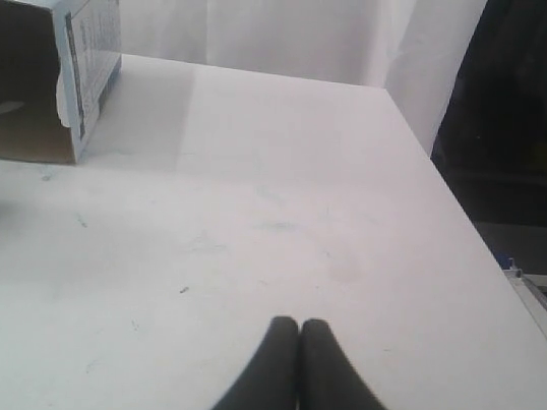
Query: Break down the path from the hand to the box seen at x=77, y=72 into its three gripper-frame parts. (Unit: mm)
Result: left by 182 millimeters, up by 42 millimeters, forward by 343 millimeters
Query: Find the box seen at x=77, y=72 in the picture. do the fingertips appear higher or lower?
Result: lower
